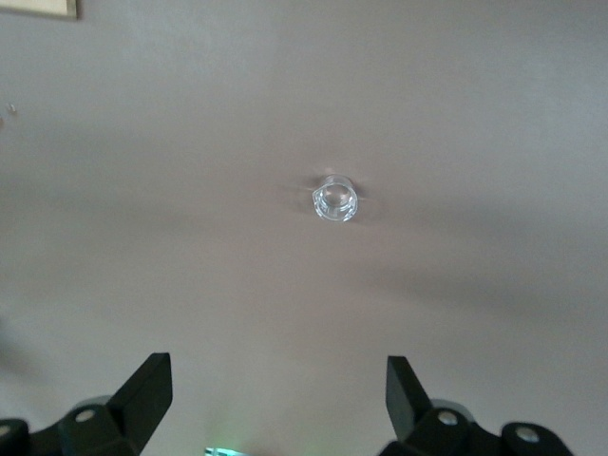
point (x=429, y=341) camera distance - 52.4 cm.
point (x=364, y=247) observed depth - 49.0 cm.
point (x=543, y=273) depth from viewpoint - 47.8 cm.
